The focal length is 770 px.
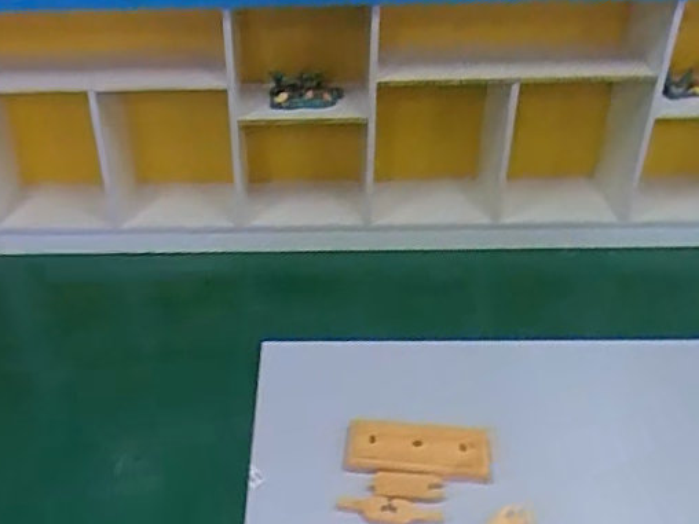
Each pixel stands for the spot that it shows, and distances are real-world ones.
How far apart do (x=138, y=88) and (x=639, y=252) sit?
5.234 feet

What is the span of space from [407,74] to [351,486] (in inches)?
68.74

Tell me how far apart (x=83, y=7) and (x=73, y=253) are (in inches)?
30.20

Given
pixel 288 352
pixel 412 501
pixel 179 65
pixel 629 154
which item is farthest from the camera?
pixel 629 154

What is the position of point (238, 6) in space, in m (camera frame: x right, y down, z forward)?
(-0.334, -0.761, 2.313)

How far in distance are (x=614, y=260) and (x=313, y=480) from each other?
198.5cm

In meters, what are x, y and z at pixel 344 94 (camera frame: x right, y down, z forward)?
(-0.019, -0.505, 2.353)

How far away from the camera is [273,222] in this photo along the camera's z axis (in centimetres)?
251.1

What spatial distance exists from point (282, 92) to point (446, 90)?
49.0cm

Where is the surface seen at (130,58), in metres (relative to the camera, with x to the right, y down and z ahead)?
(-0.621, -0.573, 2.154)

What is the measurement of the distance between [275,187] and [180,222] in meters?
0.33

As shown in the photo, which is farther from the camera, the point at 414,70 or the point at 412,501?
the point at 414,70

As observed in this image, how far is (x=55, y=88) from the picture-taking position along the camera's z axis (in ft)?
7.50

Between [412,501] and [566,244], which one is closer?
[412,501]

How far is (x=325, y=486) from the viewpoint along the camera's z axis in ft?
2.26

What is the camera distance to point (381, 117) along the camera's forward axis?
2.48 meters

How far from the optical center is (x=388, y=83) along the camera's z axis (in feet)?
7.39

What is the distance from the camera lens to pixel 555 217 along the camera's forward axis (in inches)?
96.88

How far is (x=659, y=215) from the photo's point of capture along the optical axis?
2389 mm

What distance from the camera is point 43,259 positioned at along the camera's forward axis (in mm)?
2512

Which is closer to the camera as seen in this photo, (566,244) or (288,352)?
(288,352)

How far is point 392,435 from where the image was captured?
2.368ft

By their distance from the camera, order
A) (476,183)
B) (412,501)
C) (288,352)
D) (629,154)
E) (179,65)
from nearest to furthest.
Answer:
(412,501), (288,352), (179,65), (629,154), (476,183)
